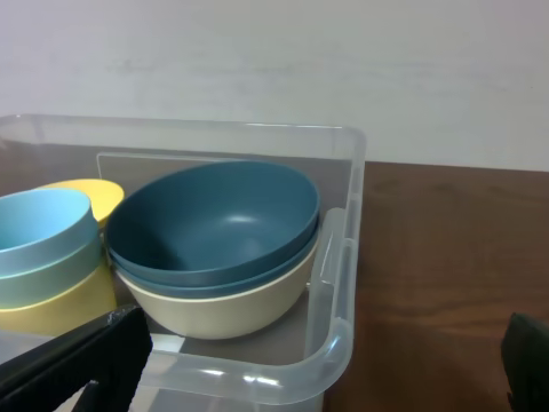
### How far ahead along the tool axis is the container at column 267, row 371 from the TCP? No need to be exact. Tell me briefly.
20 mm along the approach axis.

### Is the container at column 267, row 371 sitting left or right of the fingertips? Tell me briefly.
Left!

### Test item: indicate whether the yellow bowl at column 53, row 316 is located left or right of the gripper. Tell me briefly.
It's left for the yellow bowl at column 53, row 316.

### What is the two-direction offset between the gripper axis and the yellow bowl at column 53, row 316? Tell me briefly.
Shift 163 mm left and 84 mm down.

